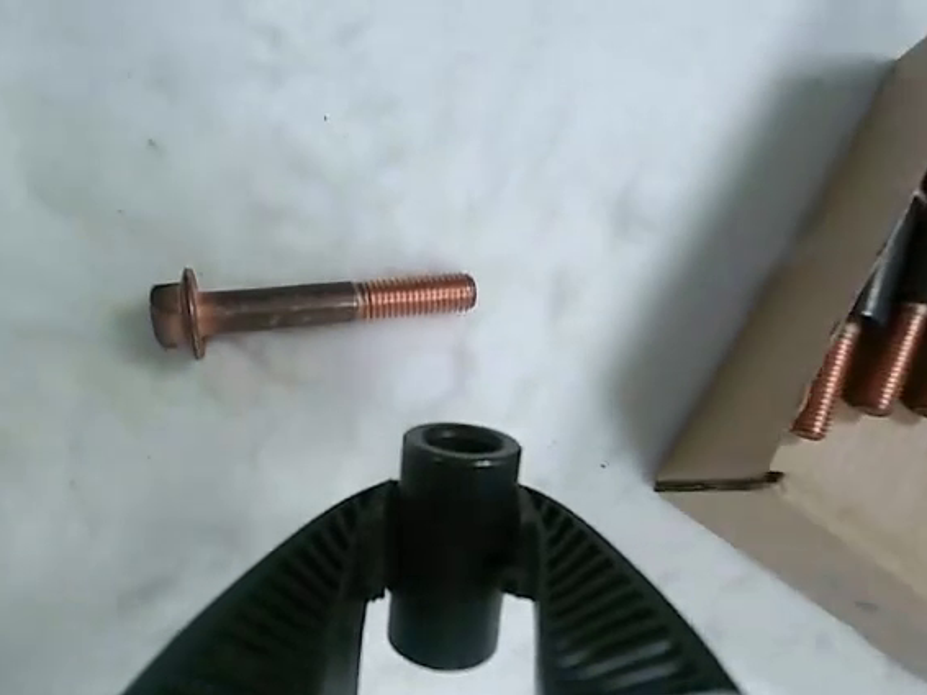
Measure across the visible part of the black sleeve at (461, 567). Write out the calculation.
Real size ~ 4.1 cm
Endpoints: (461, 423), (461, 669)
Size in the image = 669 - 423 = 246 px
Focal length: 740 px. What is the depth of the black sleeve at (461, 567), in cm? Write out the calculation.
Depth = focal length * real size / size in the image = 740 * 4.1 / 246 = 12.3 cm
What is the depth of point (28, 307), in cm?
16.9
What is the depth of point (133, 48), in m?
0.18
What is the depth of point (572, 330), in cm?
18.9
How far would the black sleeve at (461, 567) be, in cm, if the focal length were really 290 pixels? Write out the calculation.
Depth = focal length * real size / size in the image = 290 * 4.1 / 246 = 4.8 cm
